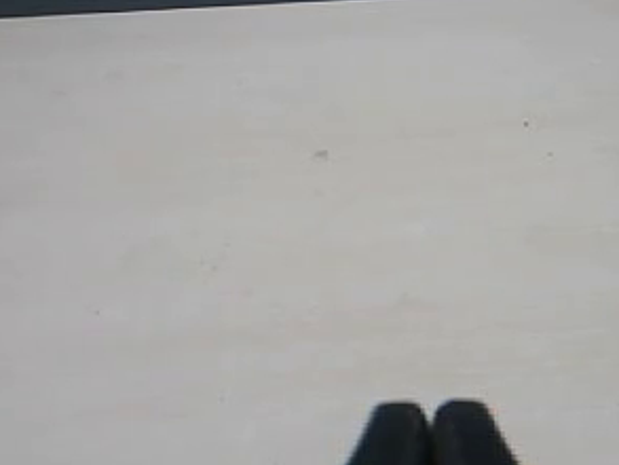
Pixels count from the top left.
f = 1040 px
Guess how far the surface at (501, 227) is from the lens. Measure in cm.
Roughly 45.6cm
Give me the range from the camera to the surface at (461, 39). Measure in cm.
Roughly 61.6cm
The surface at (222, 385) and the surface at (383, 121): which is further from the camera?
The surface at (383, 121)
